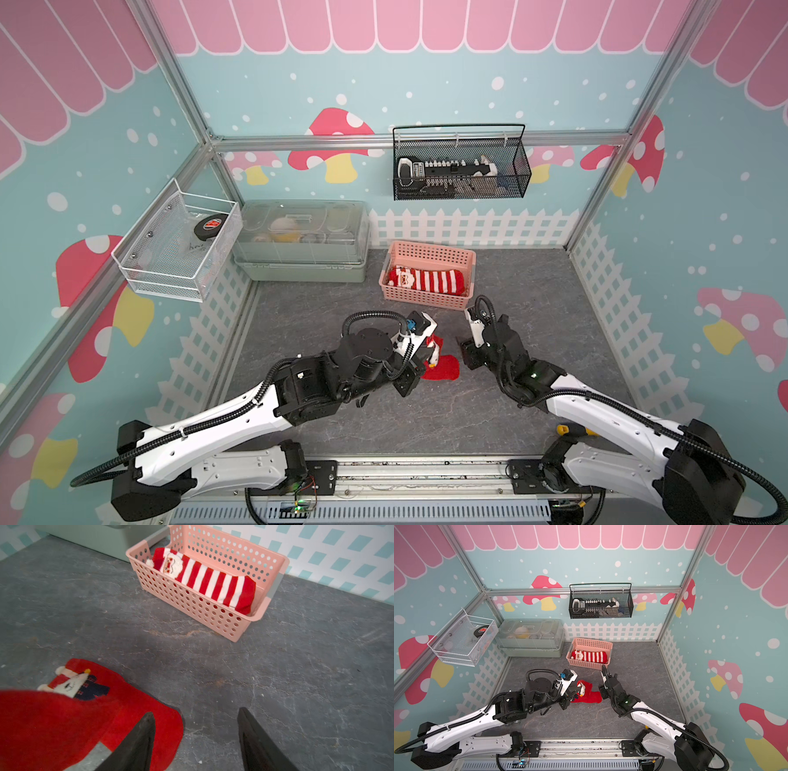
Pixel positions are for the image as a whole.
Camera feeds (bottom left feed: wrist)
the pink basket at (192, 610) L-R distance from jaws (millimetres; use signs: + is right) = -6
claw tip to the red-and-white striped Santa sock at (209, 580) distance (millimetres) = 286
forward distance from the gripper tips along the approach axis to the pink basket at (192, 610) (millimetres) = 230
